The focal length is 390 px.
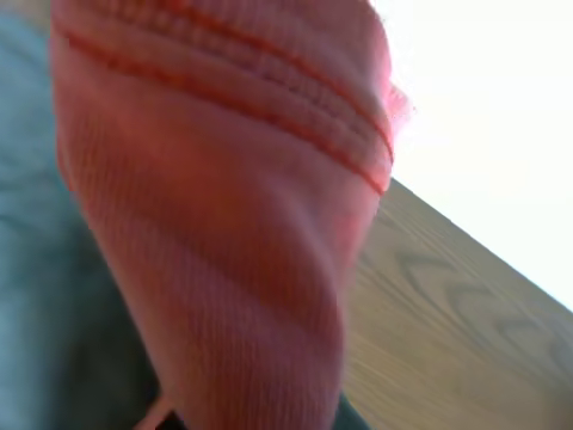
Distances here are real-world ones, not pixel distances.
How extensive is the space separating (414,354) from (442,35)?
1.133 feet

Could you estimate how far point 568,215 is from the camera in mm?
493

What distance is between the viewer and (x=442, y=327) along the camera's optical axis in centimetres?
50.7

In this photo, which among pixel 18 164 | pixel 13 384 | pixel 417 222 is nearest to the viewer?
pixel 13 384

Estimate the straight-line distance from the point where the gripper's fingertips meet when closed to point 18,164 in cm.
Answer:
26.7

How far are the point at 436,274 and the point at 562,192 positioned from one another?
6.76 inches

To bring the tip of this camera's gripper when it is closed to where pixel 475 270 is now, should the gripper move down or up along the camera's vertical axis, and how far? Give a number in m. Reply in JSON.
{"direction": "down", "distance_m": 0.047}

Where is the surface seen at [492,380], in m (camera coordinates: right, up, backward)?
(0.275, -0.222, -0.533)

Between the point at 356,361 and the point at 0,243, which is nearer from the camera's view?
the point at 0,243

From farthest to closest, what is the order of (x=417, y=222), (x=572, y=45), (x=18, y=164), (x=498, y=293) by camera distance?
(x=498, y=293) → (x=417, y=222) → (x=572, y=45) → (x=18, y=164)

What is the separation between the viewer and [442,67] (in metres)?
0.38

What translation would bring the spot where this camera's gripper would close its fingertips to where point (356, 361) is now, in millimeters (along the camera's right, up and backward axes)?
(81, -122, -324)

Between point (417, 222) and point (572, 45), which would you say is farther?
point (417, 222)

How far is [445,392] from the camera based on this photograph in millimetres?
479

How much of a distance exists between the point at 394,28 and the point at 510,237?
36.1cm

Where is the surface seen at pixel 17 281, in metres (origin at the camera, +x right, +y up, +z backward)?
(-0.180, -0.044, -0.247)

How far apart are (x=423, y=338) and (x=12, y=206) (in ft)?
1.48

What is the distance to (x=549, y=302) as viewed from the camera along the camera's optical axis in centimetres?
66.8

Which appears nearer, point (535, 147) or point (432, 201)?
point (535, 147)

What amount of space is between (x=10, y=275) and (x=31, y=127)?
0.11 meters

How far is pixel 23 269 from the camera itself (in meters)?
0.25

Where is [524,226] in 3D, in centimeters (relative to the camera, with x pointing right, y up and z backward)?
(31.7, -1.5, -53.5)

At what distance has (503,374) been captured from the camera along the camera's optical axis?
549 mm

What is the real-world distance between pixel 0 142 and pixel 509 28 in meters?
0.41

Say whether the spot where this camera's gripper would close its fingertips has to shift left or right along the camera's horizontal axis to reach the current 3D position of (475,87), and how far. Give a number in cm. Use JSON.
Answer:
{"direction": "right", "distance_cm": 18.8}

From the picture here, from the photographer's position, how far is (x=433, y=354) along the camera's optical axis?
48.6 centimetres

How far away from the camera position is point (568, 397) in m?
0.62
